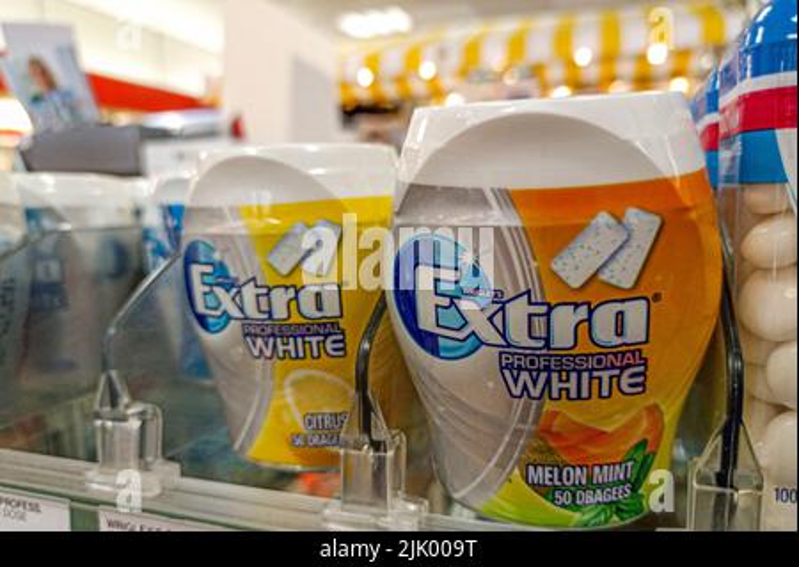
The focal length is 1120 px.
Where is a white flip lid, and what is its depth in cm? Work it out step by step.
Pixel: (553, 143)
Endpoints: (403, 150), (695, 135)
Span in pixels = sqrt((695 - 403)^2 + (150 - 135)^2) = 292 px
Actual span ≈ 6.4 cm
Depth = focal length * actual span / span in pixels = 1120 * 6.4 / 292 = 24.5 cm
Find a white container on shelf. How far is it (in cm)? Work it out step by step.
Pixel: (540, 267)
Endpoints: (533, 523), (565, 100)
Span in pixels = sqrt((565 - 533)^2 + (523 - 100)^2) = 424 px
Actual span ≈ 9.5 cm
Depth = focal length * actual span / span in pixels = 1120 * 9.5 / 424 = 25.1 cm
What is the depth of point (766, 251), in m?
0.243
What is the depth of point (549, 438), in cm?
25.9
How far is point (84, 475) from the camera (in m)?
0.297
